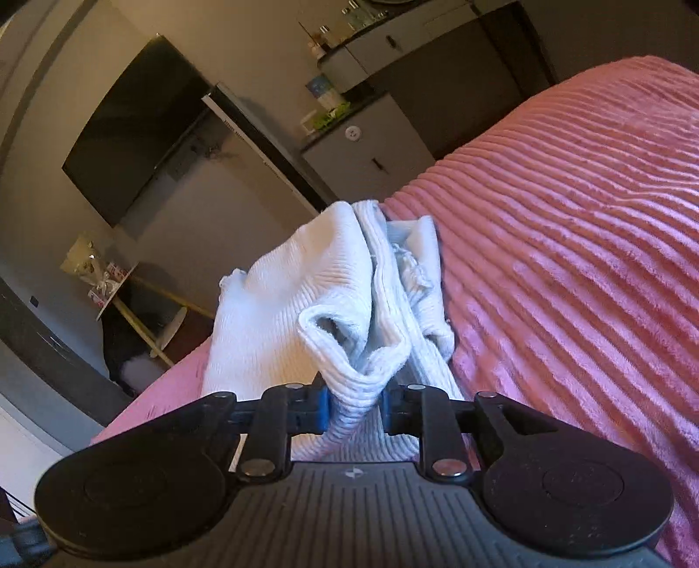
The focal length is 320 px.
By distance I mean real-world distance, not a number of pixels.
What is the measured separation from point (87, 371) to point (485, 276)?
3.069 meters

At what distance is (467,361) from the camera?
16.9cm

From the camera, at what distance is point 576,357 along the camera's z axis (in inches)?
4.95

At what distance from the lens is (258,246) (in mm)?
1756

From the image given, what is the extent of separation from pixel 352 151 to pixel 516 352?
1103mm

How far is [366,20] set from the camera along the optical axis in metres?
0.961

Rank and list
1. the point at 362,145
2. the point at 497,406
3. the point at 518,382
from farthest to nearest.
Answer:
the point at 362,145 → the point at 518,382 → the point at 497,406

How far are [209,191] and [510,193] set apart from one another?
65.25 inches

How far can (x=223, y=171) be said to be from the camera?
4.903 ft

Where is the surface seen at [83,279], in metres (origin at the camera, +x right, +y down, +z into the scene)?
(-1.524, -0.091, 1.353)

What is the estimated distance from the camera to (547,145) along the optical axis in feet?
0.748

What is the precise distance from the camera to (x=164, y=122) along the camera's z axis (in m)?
1.217

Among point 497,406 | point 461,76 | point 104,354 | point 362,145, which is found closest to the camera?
point 497,406

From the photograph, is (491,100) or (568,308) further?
(491,100)

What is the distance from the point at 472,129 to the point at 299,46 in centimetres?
94.8

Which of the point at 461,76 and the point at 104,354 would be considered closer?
the point at 461,76

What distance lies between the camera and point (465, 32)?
3.666 feet

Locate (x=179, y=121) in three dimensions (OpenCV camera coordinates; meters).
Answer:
(-0.843, -0.840, 1.232)

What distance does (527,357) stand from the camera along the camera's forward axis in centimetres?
14.5

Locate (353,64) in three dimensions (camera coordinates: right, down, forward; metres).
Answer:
(-0.005, -0.814, 0.934)

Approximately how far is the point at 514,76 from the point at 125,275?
90.91 inches

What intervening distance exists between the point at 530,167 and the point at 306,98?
1.352 m
